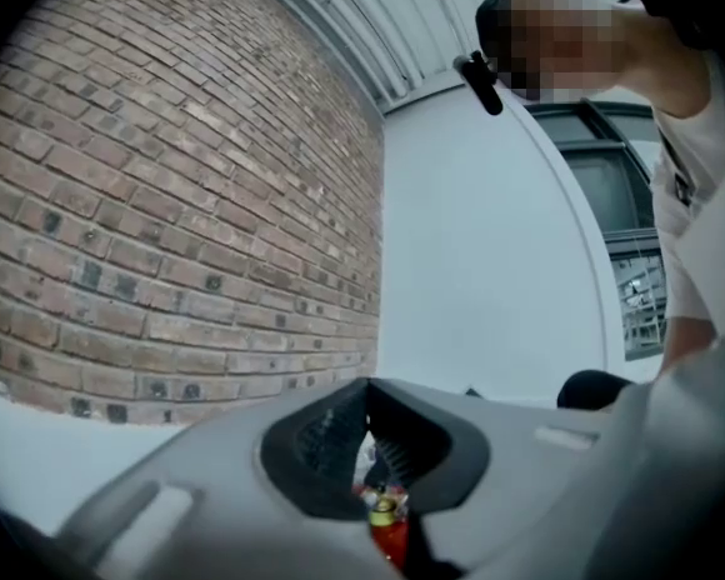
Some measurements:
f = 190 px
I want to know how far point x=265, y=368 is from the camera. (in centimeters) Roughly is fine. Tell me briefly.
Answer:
The distance between the lens and point x=265, y=368 is 44 cm.
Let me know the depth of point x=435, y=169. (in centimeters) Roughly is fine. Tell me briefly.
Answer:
Along the camera's viewing axis, point x=435, y=169 is 103 cm out.
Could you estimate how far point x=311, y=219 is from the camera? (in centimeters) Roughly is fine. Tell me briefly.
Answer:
The depth of point x=311, y=219 is 62 cm.
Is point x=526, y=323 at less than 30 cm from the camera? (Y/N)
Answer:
N
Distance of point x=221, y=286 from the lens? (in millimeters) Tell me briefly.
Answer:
Looking through the camera, point x=221, y=286 is about 366 mm away.
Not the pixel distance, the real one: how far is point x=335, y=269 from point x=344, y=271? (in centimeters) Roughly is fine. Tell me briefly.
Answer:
Going straight from point x=335, y=269 to point x=344, y=271 covers 5 cm.
